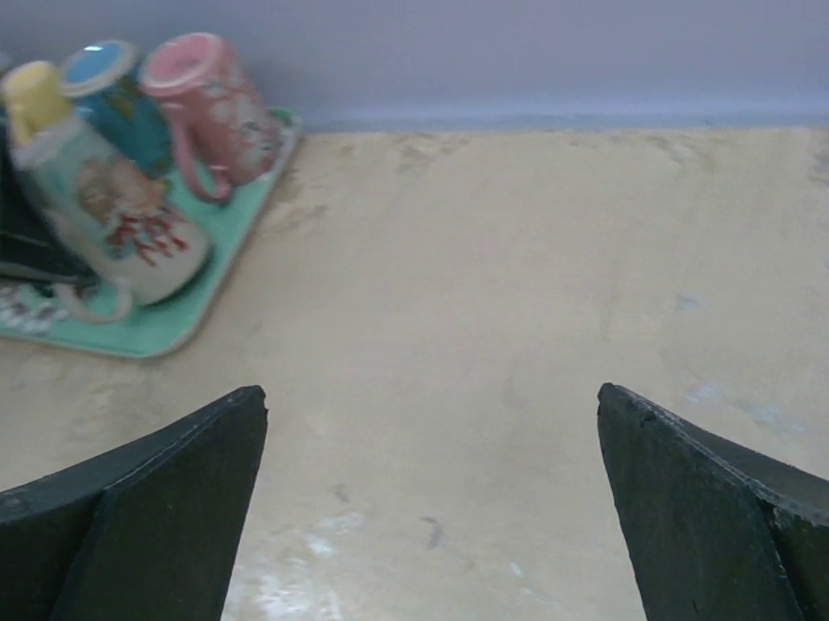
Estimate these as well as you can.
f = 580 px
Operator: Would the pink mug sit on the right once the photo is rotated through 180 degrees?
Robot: yes
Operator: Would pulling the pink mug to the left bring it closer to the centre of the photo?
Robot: no
